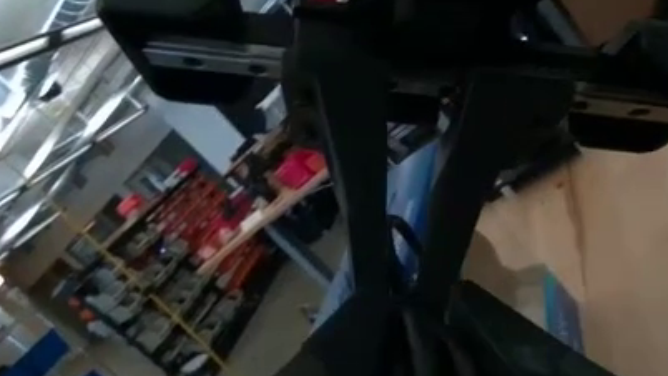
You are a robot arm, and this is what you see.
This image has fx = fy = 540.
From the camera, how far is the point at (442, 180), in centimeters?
The point at (442, 180) sits about 15.4 cm away.
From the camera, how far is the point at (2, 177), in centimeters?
The point at (2, 177) sits about 495.3 cm away.
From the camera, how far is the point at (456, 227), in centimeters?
The point at (456, 227) sits about 15.3 cm away.
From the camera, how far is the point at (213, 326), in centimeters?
The point at (213, 326) sits about 444.3 cm away.
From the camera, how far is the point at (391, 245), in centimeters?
The point at (391, 245) sits about 15.5 cm away.
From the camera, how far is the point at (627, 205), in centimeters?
The point at (627, 205) sits about 48.7 cm away.
